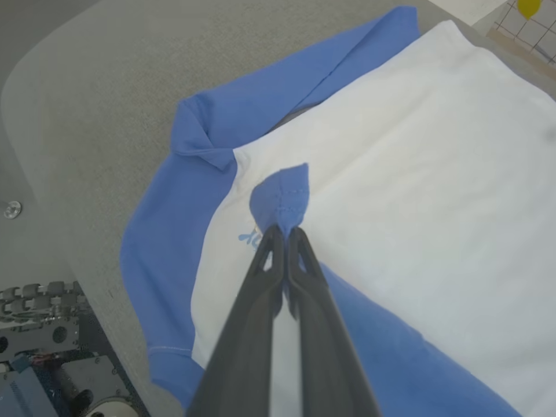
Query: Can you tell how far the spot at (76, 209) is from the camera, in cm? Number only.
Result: 27.3
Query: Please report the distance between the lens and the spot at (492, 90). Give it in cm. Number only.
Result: 26.5
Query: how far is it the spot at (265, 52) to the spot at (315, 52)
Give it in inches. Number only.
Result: 2.4
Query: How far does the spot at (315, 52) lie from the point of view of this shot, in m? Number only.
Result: 0.276
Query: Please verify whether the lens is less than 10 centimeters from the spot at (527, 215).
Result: no
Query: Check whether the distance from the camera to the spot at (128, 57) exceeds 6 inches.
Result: yes
